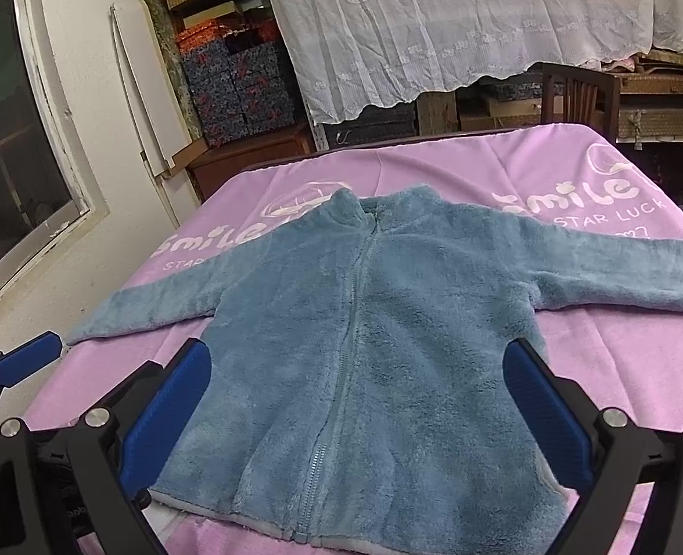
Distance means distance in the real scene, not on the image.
<question>Please determine how far apart the spot at pixel (x=413, y=122) and the spot at pixel (x=156, y=356) are. Reply in plain English.</question>
<answer>Just about 1298 mm.</answer>
<question>Measure the spot at pixel (x=294, y=456) to the spot at pixel (x=265, y=512), straight line. Reply in plain English.</question>
<answer>Close to 47 mm.</answer>
<question>Could you tell me how far apart the spot at pixel (x=266, y=373) and the spot at pixel (x=596, y=126) really are? Reply in plain English.</question>
<answer>approx 1126 mm</answer>
<question>Camera-to-spot at pixel (x=156, y=356) range? Reply in plain English.</question>
<answer>Its depth is about 375 mm.</answer>
<question>I'd like to know how much farther the spot at pixel (x=294, y=456) is than the spot at pixel (x=265, y=512) from where the camera is. Reply in plain English.</question>
<answer>The gap is 31 mm.</answer>
